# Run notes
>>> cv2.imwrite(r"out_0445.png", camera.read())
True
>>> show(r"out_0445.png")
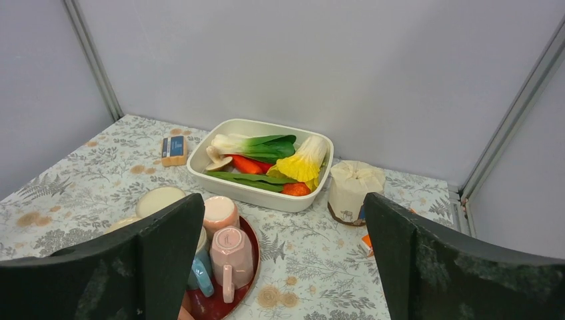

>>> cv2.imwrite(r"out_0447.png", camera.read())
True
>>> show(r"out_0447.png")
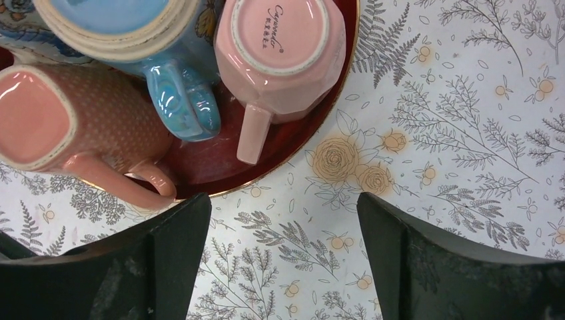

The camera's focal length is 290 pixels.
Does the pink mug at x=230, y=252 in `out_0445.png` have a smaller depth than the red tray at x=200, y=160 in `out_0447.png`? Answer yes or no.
no
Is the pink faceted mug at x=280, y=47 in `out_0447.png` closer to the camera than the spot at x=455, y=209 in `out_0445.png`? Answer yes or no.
yes
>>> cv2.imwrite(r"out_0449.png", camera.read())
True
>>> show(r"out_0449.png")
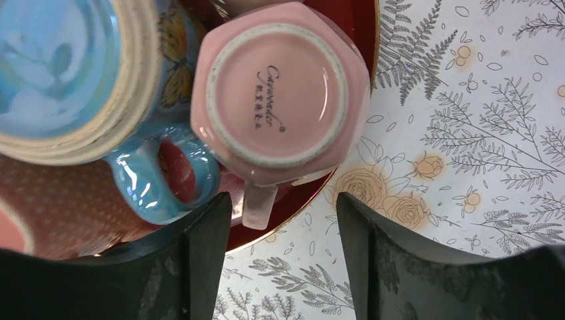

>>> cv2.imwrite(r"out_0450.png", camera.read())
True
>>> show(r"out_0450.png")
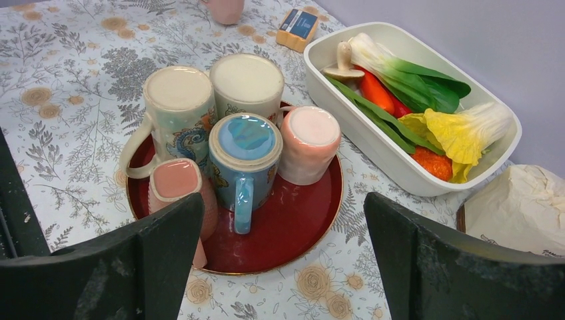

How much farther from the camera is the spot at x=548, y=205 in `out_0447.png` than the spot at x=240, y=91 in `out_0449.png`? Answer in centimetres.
17.2 centimetres
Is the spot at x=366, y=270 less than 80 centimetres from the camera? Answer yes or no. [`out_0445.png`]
yes
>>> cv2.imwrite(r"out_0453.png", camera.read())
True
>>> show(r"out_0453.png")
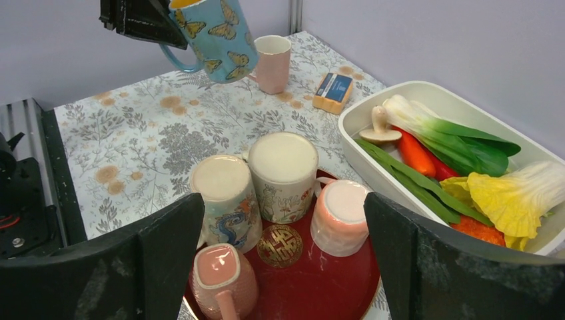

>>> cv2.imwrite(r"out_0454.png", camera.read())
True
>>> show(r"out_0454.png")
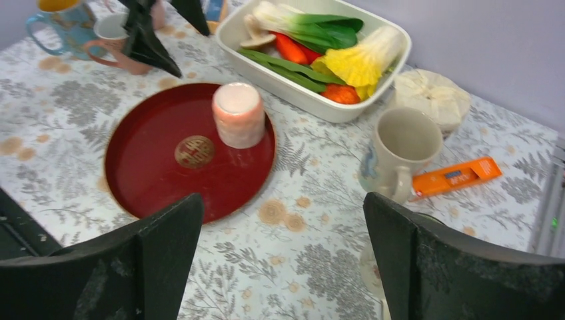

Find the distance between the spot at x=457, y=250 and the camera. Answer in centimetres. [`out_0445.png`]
7.2 centimetres
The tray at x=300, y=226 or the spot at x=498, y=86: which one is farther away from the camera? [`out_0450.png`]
the spot at x=498, y=86
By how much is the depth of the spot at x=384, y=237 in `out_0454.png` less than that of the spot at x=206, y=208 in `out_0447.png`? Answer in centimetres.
2.2 centimetres
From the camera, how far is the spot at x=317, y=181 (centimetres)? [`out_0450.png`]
44.5 centimetres
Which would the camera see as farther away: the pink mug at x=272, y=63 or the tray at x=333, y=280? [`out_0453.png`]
the pink mug
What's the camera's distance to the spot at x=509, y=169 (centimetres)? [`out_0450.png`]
38.5 centimetres
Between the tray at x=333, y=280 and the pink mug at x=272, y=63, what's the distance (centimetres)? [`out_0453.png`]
43.9 centimetres
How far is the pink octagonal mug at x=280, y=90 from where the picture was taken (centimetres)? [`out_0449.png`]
9.7 centimetres
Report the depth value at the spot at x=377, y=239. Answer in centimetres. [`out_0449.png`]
8.6 centimetres
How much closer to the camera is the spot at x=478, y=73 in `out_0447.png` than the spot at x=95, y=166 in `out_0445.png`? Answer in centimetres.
57.9 centimetres
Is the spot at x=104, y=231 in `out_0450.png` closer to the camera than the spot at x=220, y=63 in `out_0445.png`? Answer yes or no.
yes
